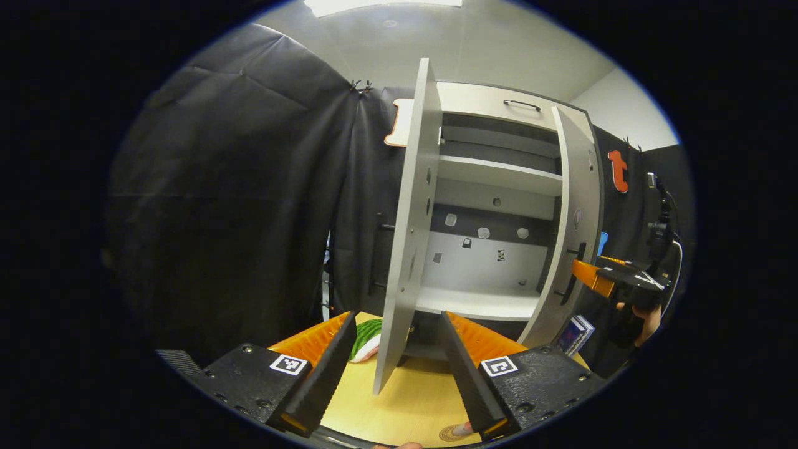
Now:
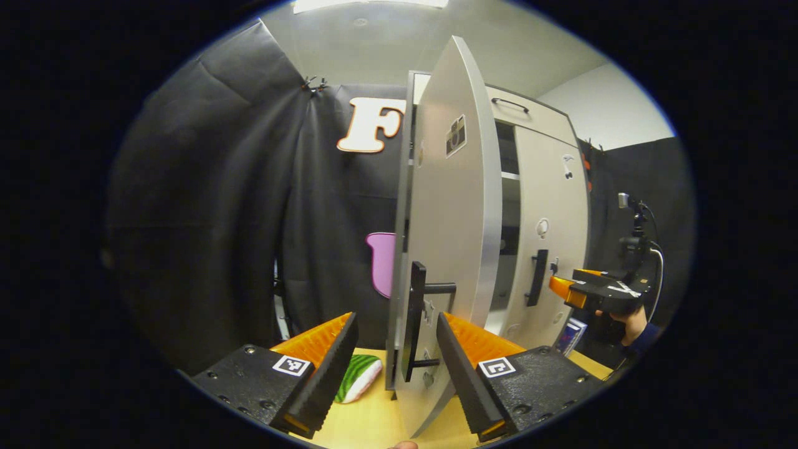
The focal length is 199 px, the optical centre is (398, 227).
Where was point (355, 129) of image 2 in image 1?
[398, 126]
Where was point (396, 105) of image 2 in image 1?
hidden
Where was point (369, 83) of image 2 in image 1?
[408, 85]
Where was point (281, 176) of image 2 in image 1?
[337, 165]
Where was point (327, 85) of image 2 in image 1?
[372, 87]
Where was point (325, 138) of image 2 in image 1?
[373, 133]
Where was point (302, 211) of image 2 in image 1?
[354, 194]
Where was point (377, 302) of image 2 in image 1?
hidden
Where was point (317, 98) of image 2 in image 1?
[364, 99]
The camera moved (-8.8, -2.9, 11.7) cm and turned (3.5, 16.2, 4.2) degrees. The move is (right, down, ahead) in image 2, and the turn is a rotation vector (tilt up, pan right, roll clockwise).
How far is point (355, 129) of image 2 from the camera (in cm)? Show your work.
Same point in image 1: (398, 126)
Lens distortion: too large to triangulate
Depth ≈ 63.2 cm
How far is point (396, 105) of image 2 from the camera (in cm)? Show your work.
Same point in image 1: hidden, so can't triangulate
Depth ≈ 62.5 cm
